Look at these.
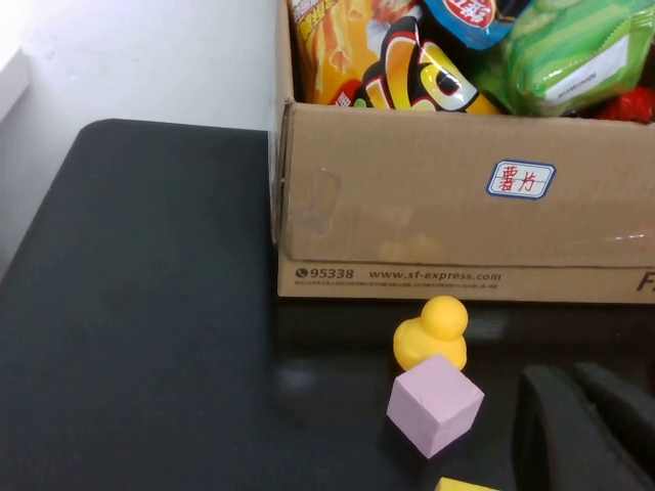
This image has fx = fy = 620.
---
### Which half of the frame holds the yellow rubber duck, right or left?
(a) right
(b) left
(a) right

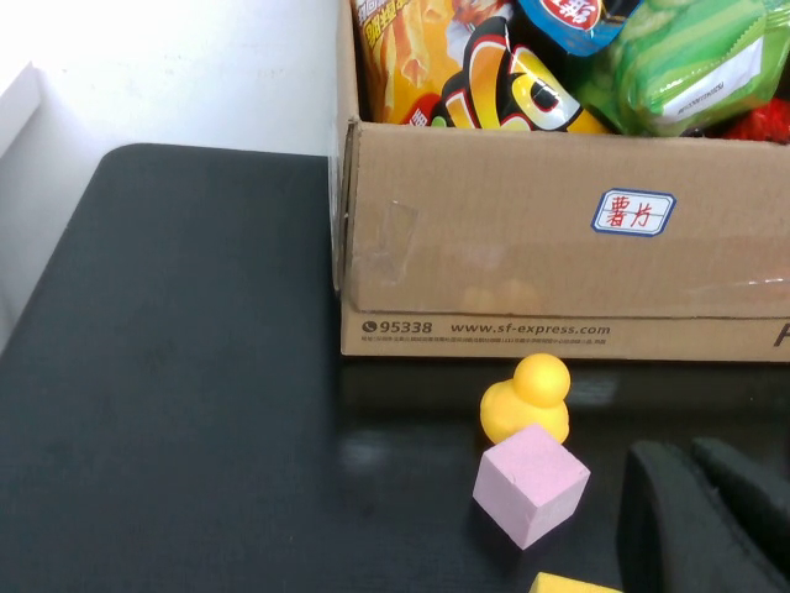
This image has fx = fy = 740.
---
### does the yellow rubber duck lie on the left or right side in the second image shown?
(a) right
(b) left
(a) right

